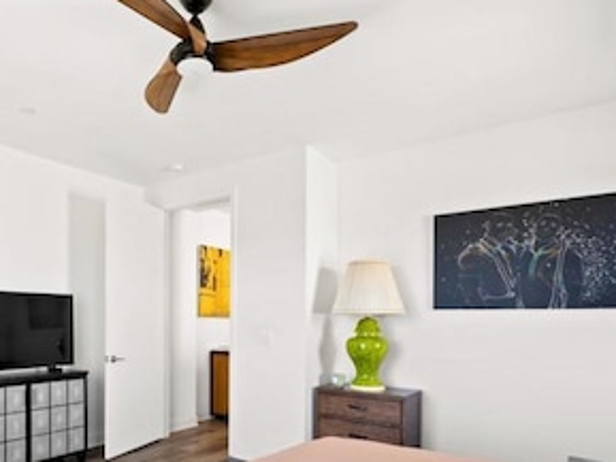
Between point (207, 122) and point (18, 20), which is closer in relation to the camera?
point (18, 20)

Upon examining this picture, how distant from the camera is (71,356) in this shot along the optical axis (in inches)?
146

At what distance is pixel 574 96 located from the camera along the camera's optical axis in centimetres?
347

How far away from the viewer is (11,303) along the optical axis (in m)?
3.33

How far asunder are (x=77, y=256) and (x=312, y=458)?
3191 millimetres

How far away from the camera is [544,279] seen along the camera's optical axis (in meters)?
3.53

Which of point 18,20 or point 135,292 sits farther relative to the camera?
point 135,292

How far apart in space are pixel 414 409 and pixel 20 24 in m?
3.27

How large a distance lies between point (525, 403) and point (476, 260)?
98 centimetres

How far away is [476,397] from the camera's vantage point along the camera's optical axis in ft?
11.8

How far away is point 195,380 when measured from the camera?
5150 millimetres

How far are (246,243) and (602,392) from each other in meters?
2.50

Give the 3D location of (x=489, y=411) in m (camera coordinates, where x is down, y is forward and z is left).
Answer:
(1.26, 3.53, -1.16)

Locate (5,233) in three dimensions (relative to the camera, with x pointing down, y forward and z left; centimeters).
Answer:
(1, 350, 238)

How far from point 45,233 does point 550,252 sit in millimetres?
3664

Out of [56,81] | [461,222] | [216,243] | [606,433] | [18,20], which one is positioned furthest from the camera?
[216,243]

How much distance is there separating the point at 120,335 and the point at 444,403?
2583mm

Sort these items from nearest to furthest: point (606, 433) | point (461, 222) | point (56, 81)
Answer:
point (56, 81)
point (606, 433)
point (461, 222)

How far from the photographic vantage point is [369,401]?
11.2 ft

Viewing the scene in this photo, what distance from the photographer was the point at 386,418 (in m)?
3.33

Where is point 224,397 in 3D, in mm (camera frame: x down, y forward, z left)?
(1959, 5465, 997)

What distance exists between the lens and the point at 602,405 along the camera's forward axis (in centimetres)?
327
